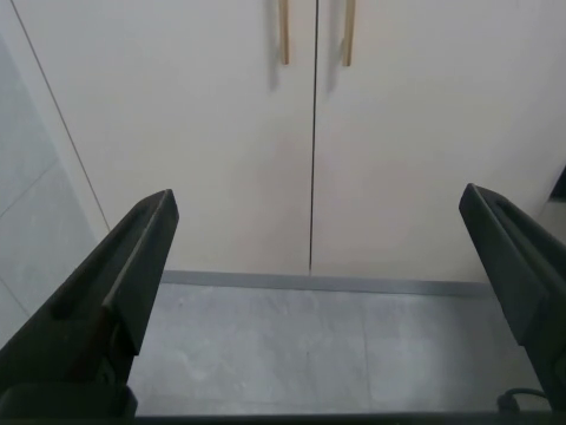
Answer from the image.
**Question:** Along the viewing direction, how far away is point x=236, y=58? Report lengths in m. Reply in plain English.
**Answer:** Relative to the camera, point x=236, y=58 sits at a depth of 0.538 meters.

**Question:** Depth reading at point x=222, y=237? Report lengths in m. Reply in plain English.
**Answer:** Along the camera's viewing axis, point x=222, y=237 is 0.769 meters out.

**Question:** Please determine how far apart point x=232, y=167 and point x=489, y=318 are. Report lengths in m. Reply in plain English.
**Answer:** The vector from point x=232, y=167 to point x=489, y=318 has a length of 0.672 meters.

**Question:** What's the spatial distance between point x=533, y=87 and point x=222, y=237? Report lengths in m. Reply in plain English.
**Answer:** The actual distance between point x=533, y=87 and point x=222, y=237 is close to 0.583 meters.

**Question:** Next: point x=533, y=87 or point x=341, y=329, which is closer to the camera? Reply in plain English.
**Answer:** Between point x=533, y=87 and point x=341, y=329, the one more in the foreground is point x=533, y=87.

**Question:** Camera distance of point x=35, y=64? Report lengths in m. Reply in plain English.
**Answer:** The camera sees point x=35, y=64 at a depth of 0.568 meters.

